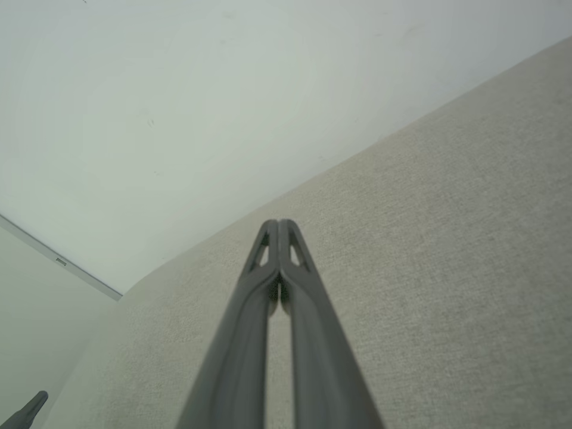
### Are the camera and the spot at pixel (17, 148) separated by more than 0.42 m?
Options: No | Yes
Yes

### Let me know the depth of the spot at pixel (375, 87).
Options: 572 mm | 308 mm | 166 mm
572 mm

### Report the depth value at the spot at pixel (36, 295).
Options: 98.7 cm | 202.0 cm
98.7 cm

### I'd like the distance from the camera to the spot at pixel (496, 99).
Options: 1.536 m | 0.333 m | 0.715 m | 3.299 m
0.333 m

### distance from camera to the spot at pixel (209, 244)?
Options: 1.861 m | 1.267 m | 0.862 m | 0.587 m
0.587 m

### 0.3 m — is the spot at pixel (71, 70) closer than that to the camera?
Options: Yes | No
No

